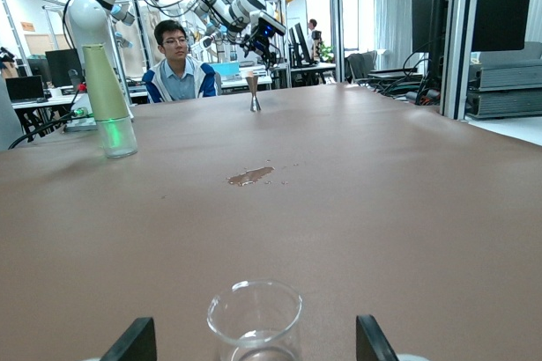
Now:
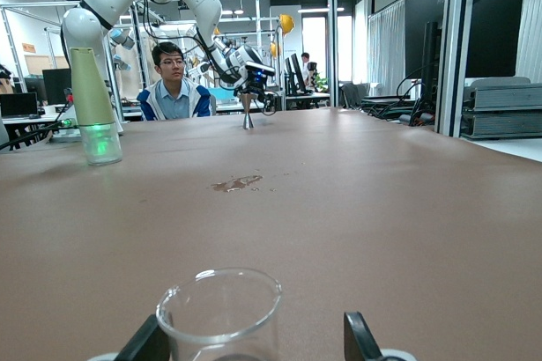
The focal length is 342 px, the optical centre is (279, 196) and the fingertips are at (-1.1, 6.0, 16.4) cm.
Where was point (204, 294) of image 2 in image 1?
[239, 301]
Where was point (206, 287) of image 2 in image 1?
[241, 295]
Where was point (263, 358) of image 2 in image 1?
[287, 349]
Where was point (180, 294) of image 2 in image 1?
[220, 302]
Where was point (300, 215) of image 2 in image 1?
[310, 210]
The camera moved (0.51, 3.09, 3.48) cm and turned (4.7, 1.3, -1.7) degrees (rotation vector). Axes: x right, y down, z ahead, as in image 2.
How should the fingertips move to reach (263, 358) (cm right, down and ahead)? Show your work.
In image 1: (287, 349)
Lens distortion: small
Without the rotation = (287, 349) rotated by (-4.7, -1.3, 1.7) degrees = (274, 384)
Parallax in y = 384 − 358 = 26 px
Pixels from centre = 384 − 196 = 188 px
Depth = (focal length × move down − pixels from centre × move ahead) / parallax = (342 × 3.09 − 188 × 3.48) / 26 = (1056.78 − 654.24) / 26 = 402.54 / 26 = 15.5 cm
Right of the camera = (x − centre x) × depth / focal length = (263 − 279) × 15.5 / 342 = -0.7 cm
Down from the camera = (y − centre y) × depth / focal length = (358 − 196) × 15.5 / 342 = 7.3 cm
Offset = (right, down, depth) − fingertips = (-0.7, 7.3, 15.5) − (-1.1, 6.0, 16.4) = (0.4, 1.3, -0.9) cm
Between the fingers? maybe
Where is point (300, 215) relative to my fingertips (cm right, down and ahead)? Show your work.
In image 1: (310, 210)
Lens distortion: small
Without the rotation = (310, 210) rotated by (-4.7, -1.3, 1.7) degrees = (302, 239)
Parallax in y = 239 − 215 = 24 px
Pixels from centre = 239 − 196 = 43 px
Depth = (focal length × move down − pixels from centre × move ahead) / parallax = (342 × 3.09 − 43 × 3.48) / 24 = (1056.78 − 149.64) / 24 = 907.14 / 24 = 37.8 cm
Right of the camera = (x − centre x) × depth / focal length = (300 − 279) × 37.8 / 342 = 2.3 cm
Down from the camera = (y − centre y) × depth / focal length = (215 − 196) × 37.8 / 342 = 2.1 cm
Offset = (right, down, depth) − fingertips = (2.3, 2.1, 37.8) − (-1.1, 6.0, 16.4) = (3.4, -3.9, 21.4) cm
Between the fingers? no
